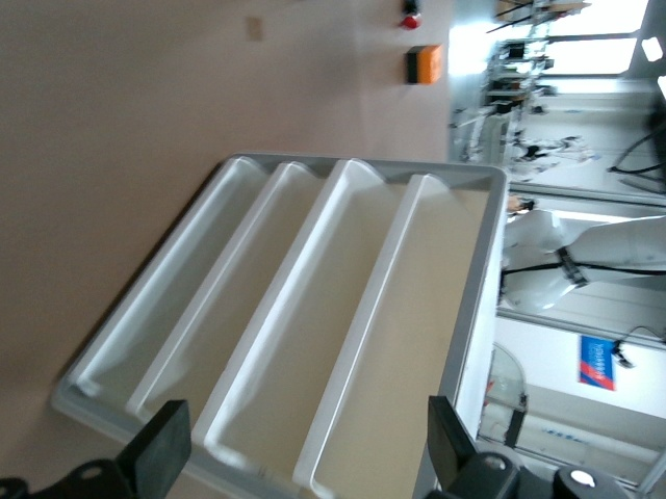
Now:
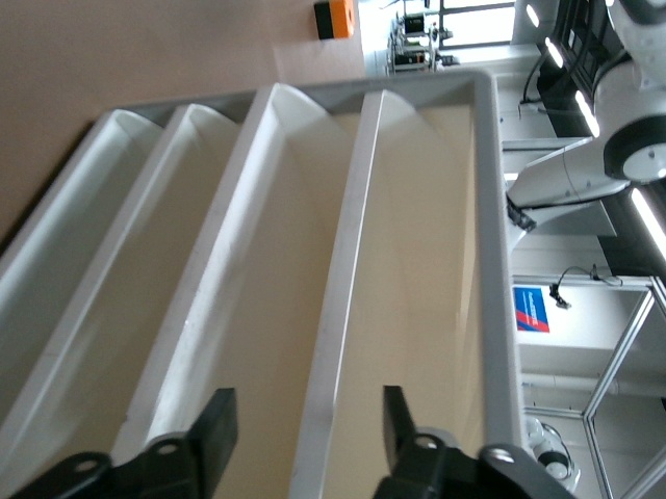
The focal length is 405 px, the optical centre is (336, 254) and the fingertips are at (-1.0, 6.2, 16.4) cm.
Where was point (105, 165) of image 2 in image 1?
[226, 196]
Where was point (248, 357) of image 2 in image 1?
[300, 346]
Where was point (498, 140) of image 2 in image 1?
[498, 227]
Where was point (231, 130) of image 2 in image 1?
[315, 183]
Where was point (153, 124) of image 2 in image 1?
[261, 169]
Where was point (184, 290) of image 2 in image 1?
[268, 297]
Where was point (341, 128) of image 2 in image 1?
[393, 194]
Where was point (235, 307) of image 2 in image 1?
[297, 312]
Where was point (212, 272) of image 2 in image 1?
[287, 288]
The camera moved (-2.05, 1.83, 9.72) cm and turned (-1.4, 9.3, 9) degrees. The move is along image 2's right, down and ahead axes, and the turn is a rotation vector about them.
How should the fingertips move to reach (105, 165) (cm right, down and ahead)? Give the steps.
Match in image 1: (226, 196)
Lens distortion: small
With the camera's turn undone = (226, 196) rotated by (1.4, -9.3, -9) degrees = (142, 206)
Shift in y = 206 - 165 = 41 px
Pixels from centre = 206 - 254 = -48 px
Depth = (focal length * move down - pixels from centre * move ahead) / shift = (405 * 1.83 - (-48) * 9.72) / 41 = (741.15 - (-466.56)) / 41 = 1207.71 / 41 = 29.5 cm
Right of the camera ~ -17.0 cm
Down from the camera ~ -6.5 cm
From the fingertips = (right, down, depth) - fingertips = (-17.0, -6.5, 29.5) - (-1.0, 6.2, 16.4) = (-16.0, -12.7, 13.1) cm
Between the fingers? no
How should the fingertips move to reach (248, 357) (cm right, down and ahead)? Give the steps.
Match in image 1: (300, 346)
Lens distortion: small, but the shift is too small to rely on once the turn is undone
Depth by eye ~ 19.9 cm
Right of the camera = (x - centre x) * depth / focal length = (248 - 336) * 19.9 / 405 = -4.3 cm
Down from the camera = (y - centre y) * depth / focal length = (357 - 254) * 19.9 / 405 = 5.1 cm
From the fingertips = (right, down, depth) - fingertips = (-4.3, 5.1, 19.9) - (-1.0, 6.2, 16.4) = (-3.3, -1.1, 3.5) cm
Between the fingers? no
